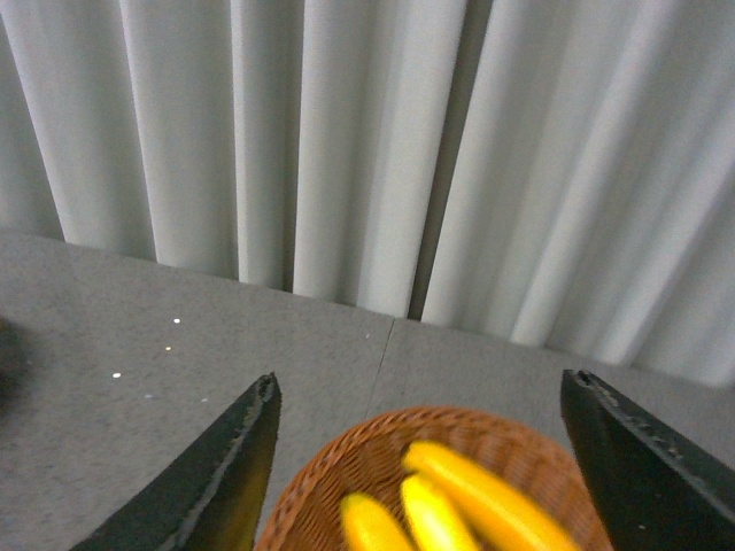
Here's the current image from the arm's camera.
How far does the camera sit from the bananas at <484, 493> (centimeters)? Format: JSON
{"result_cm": 33}
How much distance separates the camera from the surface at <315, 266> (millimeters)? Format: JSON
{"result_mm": 587}
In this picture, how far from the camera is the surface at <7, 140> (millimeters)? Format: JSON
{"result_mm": 582}
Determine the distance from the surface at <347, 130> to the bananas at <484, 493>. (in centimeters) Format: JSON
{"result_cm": 38}
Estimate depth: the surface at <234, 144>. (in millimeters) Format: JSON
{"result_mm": 516}
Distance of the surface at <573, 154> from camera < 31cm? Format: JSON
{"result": false}
